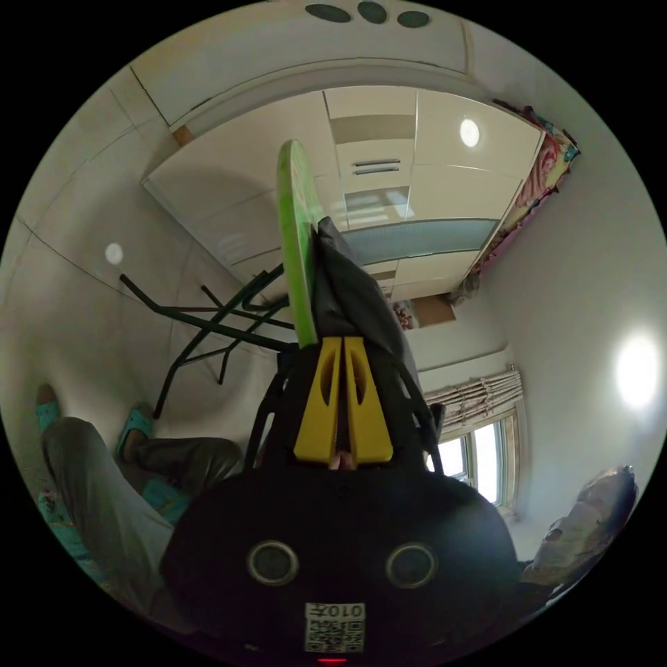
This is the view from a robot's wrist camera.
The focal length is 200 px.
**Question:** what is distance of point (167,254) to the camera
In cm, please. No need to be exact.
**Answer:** 91 cm

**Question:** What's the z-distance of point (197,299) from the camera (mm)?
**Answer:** 1188 mm

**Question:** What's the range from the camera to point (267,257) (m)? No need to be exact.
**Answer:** 1.59 m

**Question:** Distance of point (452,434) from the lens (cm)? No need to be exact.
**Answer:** 231 cm

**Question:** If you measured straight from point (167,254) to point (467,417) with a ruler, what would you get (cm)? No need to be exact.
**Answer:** 358 cm

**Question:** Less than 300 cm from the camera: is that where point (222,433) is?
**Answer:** yes

